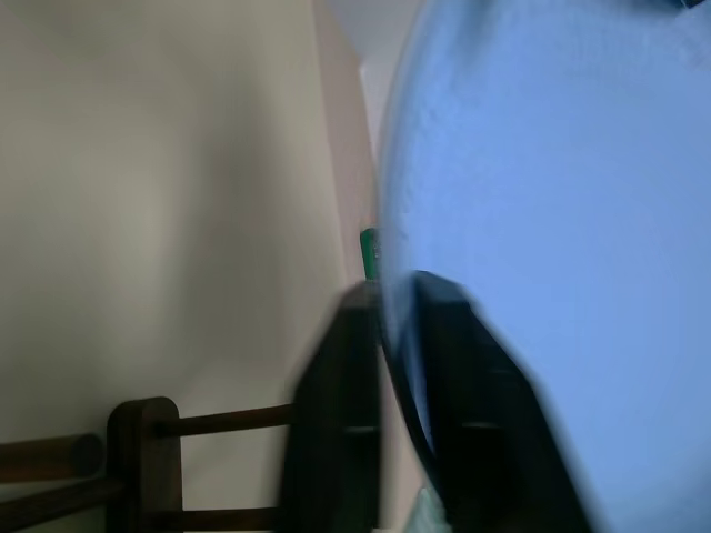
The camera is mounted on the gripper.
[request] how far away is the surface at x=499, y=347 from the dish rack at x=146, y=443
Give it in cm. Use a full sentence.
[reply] As the crow flies, the dish rack at x=146, y=443 to the surface at x=499, y=347 is 17.4 cm.
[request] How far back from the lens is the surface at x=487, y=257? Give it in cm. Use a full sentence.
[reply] The z-distance from the camera to the surface at x=487, y=257 is 11.5 cm.
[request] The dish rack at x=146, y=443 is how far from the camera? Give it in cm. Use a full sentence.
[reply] The camera sees the dish rack at x=146, y=443 at a depth of 18.8 cm.
